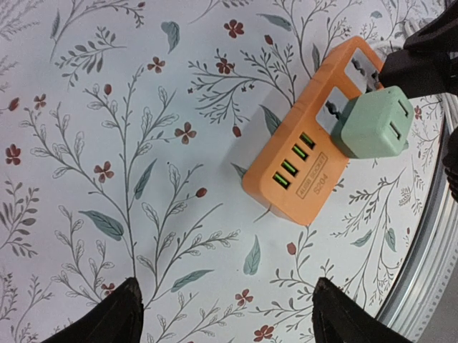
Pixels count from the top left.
**In a horizontally flipped copy of this photo, is the pale green USB adapter to the right or left of the orange power strip?
A: left B: right**
A: left

**Suppose the orange power strip and the pale green USB adapter trade spots. Would the orange power strip then be the one farther left in the image?
A: yes B: no**
B: no

